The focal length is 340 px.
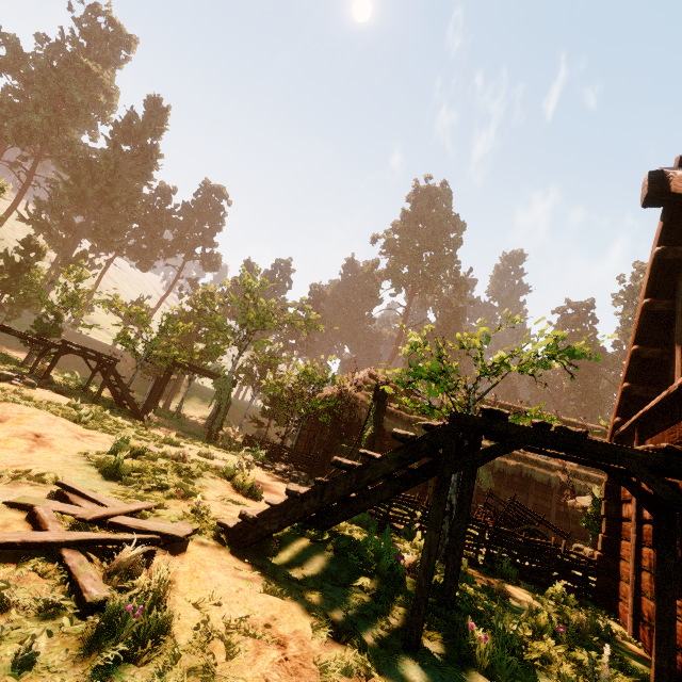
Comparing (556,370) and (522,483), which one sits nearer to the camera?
(522,483)

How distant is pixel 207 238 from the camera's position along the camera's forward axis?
52906 mm

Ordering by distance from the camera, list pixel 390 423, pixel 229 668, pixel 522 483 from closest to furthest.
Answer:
1. pixel 229 668
2. pixel 390 423
3. pixel 522 483

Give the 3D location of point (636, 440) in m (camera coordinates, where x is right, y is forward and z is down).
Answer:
(5.69, 6.57, 1.92)

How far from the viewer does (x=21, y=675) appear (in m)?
1.83

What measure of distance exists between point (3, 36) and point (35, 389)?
50.3 m

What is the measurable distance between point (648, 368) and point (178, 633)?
30.4 ft

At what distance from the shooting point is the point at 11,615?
2.14 m

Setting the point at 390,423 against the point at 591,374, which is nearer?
the point at 390,423

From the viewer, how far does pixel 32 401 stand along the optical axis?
9945mm

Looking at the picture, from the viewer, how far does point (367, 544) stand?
15.3 feet

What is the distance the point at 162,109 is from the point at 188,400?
40.0 meters

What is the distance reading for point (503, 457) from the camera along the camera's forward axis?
745 inches

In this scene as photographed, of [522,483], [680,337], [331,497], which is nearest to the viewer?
[331,497]

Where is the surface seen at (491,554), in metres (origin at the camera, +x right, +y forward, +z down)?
(3.30, 7.47, 4.68)

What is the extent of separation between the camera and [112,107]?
4544 centimetres

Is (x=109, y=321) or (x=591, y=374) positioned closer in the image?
(x=591, y=374)

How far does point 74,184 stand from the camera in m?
40.1

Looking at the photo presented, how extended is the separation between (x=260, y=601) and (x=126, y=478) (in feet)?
12.5

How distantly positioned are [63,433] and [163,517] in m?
4.77

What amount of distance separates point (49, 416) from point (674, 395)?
1250 cm

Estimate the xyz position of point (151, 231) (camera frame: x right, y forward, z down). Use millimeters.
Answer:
(-26729, 48188, -15435)

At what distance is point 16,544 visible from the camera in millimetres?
2707
